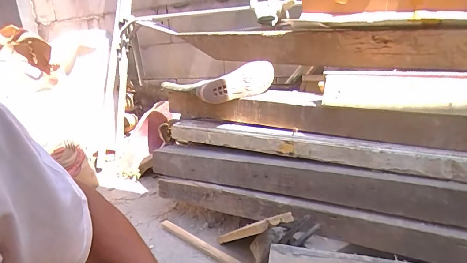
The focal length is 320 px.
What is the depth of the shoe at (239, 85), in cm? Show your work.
Edges: (195, 93), (274, 73)
True size across the line of sight ≈ 25.8 cm
Size in the image = √((274 - 195)² + (93 - 73)²) = 81 px
Distance from the camera = focal length · true size / size in the image = 320 · 25.8 / 81 = 101.9 cm
